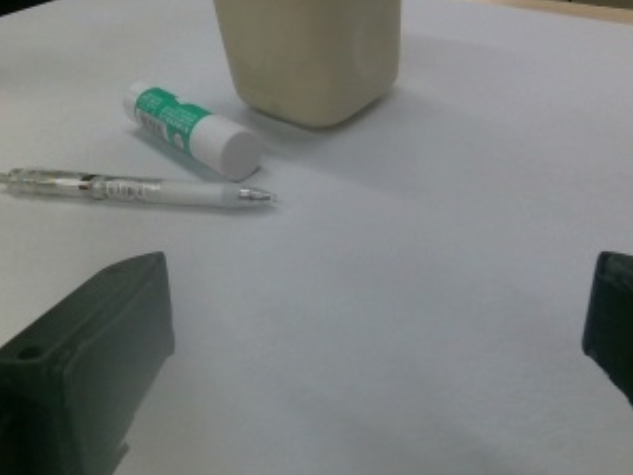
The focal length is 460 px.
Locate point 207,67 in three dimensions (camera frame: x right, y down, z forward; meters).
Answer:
(-0.078, -0.123, 0.337)

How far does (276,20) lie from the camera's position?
0.215 metres

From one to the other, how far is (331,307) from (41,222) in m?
0.148

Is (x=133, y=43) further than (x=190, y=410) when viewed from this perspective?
Yes

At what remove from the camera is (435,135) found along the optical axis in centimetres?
24.2

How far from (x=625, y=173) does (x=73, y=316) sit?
0.225 m

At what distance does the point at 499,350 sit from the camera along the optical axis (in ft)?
0.477

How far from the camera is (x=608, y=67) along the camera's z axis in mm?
281

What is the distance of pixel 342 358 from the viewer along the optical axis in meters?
0.150

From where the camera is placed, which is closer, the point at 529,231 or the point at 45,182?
the point at 529,231

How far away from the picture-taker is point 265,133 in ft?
0.854

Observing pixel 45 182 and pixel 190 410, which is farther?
pixel 45 182

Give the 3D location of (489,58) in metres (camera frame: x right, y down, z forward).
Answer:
(0.116, -0.120, 0.305)

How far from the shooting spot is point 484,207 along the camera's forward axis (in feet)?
0.643

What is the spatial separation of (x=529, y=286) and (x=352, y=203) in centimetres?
8.2

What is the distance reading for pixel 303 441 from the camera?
0.131 meters

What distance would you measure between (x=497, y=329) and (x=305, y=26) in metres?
0.155

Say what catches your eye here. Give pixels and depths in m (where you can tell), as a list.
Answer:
- clear pen (135, 186)
- green-and-white glue stick (188, 130): 0.228 m
- beige square cup (305, 50): 0.220 m
